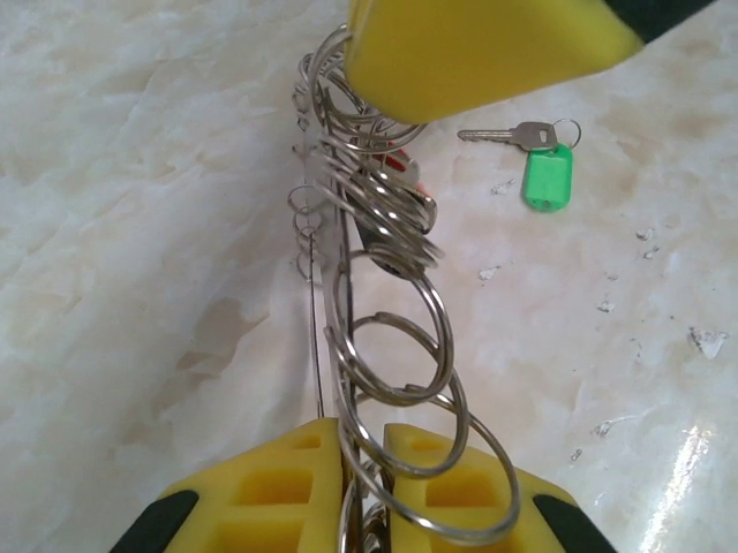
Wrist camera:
Input: Camera distance of the spot at pixel <659, 148>? Give it in mm. Tell me briefly.
Output: The depth is 245 millimetres.
Input: Any idea how far the spot at pixel <712, 134> is from the spot at pixel <76, 480>? Give it in mm. Tell me briefly.
Output: Roughly 355 millimetres in a straight line.
Input: the depth at the spot at pixel <254, 320>? Give it in mm. Tell me briefly.
Output: Roughly 211 millimetres.
Input: How far apart are the spot at pixel <676, 134> and the spot at pixel <254, 320> in real space, point to point? Give it in mm. Tell me briefly.
Output: About 249 millimetres, straight-line.
Input: Compare the spot at pixel <676, 134> with the spot at pixel <165, 47>: which one is closer to the camera? Tell me briefly.
Output: The spot at pixel <676, 134>, it seems.
Input: Looking at this photo, is the spot at pixel <76, 480> farther from the camera than the spot at pixel <209, 51>? Write 1 for yes and 0 for no.
Output: 0
Input: Please report the distance between the lens and the spot at pixel <712, 134>. Give it in mm. Tell me briefly.
Output: Depth: 248 millimetres.
Input: need distance the spot at pixel <659, 148> to the spot at pixel <165, 47>
Give it in mm. Tell me briefly.
Output: It's about 317 millimetres.
